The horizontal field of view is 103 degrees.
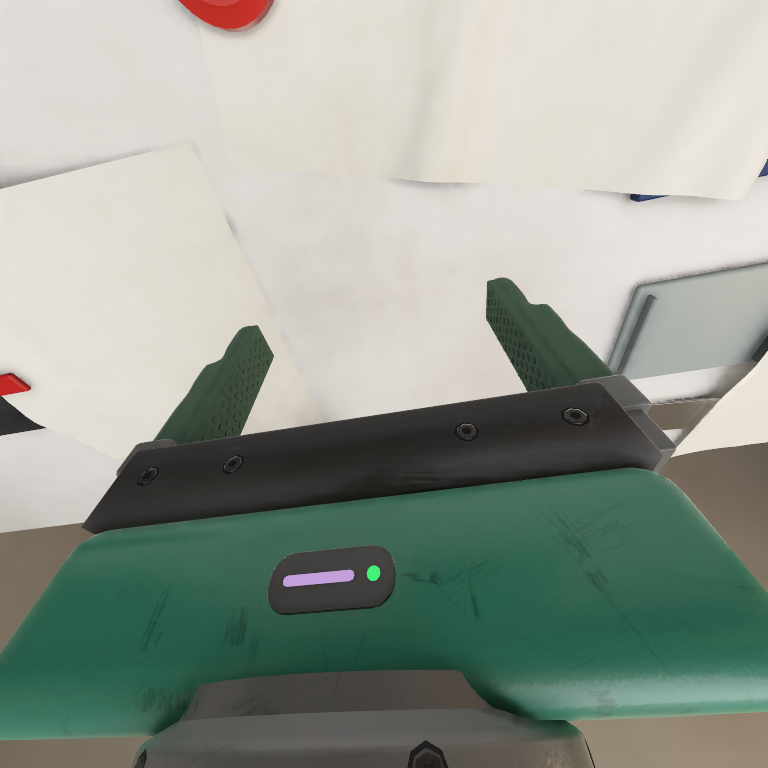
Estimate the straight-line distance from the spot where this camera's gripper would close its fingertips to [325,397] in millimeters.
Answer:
226

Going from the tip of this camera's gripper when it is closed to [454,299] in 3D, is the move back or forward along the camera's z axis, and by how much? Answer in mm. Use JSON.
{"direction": "forward", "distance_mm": 133}

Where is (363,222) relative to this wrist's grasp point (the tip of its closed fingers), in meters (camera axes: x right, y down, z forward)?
(-0.010, -0.096, 0.088)

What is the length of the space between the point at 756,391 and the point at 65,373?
77.6cm

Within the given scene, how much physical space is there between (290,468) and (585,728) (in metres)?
1.452

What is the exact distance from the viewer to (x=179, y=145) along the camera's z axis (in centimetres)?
20.3

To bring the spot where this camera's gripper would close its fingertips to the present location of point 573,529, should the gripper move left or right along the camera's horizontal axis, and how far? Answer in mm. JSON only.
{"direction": "right", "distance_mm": 33}

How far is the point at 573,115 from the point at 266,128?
7.99 inches

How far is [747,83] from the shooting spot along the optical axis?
177 mm

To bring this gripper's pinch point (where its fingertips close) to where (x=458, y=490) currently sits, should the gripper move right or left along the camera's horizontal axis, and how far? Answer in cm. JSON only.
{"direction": "right", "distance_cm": 1.9}

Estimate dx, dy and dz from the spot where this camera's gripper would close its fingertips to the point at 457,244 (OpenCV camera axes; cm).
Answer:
(6.7, -8.5, 10.1)

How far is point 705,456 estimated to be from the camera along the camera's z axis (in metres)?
1.414

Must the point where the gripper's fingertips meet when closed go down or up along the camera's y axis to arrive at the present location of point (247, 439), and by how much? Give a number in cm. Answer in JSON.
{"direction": "down", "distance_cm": 4.4}

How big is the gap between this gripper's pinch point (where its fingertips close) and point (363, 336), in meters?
0.159

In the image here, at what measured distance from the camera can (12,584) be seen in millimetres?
1354

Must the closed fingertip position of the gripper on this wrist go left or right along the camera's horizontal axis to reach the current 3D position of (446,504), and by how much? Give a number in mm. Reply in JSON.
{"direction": "right", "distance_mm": 16}

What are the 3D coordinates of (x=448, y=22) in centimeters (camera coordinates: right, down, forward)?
(3.5, -19.7, 16.4)

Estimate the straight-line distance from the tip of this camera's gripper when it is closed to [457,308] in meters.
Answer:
0.164

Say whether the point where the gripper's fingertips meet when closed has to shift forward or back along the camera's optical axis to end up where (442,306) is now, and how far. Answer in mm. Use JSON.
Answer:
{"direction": "forward", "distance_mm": 137}

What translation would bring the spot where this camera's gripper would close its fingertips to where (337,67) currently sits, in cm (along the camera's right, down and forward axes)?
(-2.2, -16.0, 3.2)
